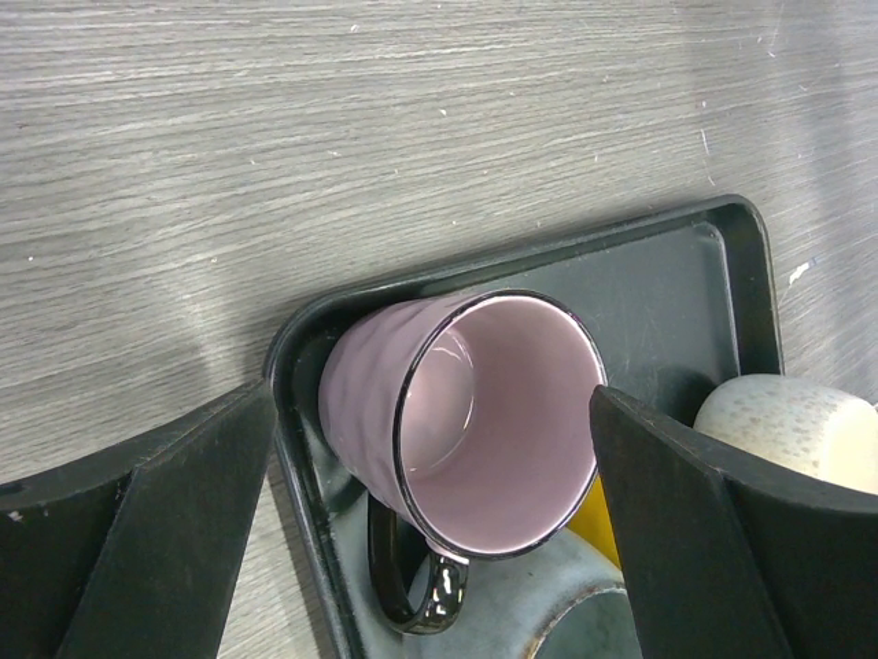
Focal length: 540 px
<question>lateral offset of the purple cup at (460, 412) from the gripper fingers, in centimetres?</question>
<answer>Right: 1.2 centimetres</answer>
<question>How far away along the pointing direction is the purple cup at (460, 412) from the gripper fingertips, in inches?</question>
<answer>Approx. 2.1 inches</answer>
